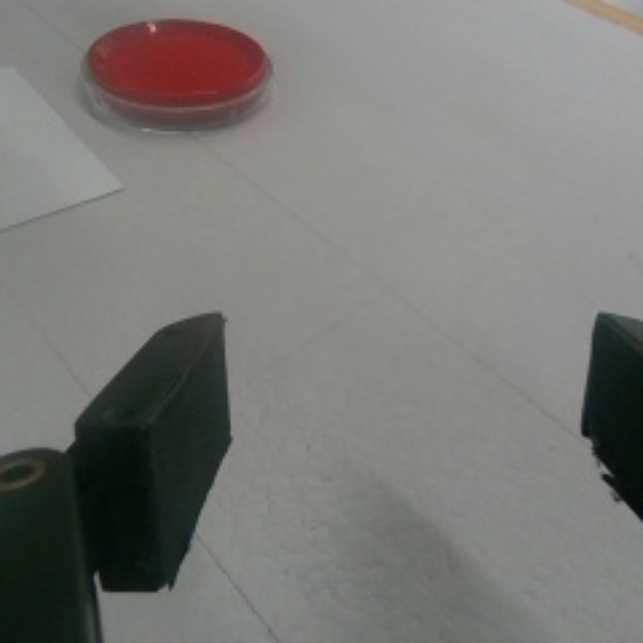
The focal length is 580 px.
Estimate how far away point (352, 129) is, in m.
0.256
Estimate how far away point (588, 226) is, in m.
0.228
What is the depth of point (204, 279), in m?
0.186
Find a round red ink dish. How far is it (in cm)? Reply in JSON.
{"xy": [178, 73], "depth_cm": 24.6}
